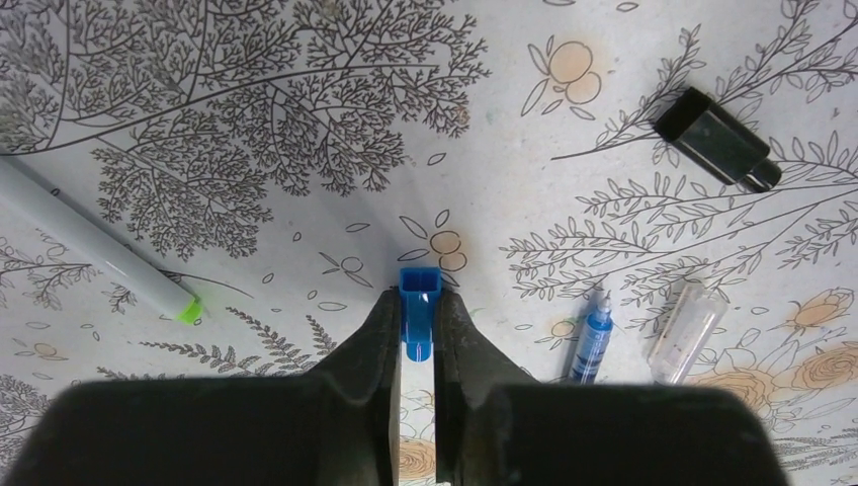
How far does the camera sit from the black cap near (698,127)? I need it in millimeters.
102 millimeters
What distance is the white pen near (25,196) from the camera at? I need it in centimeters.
12.0 centimeters
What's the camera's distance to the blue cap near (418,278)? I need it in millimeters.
140 millimeters
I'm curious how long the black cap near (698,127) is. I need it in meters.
0.034 meters
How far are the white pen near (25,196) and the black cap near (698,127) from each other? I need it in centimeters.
17.7 centimeters
